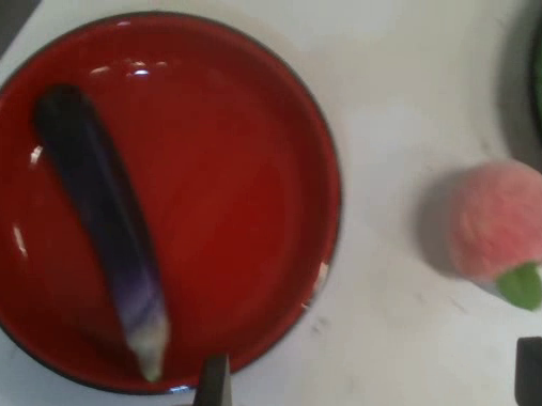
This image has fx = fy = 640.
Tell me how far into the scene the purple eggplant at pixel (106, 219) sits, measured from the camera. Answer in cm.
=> 40.3 cm
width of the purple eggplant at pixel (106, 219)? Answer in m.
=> 0.037 m
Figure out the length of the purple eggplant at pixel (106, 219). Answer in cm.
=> 18.3 cm
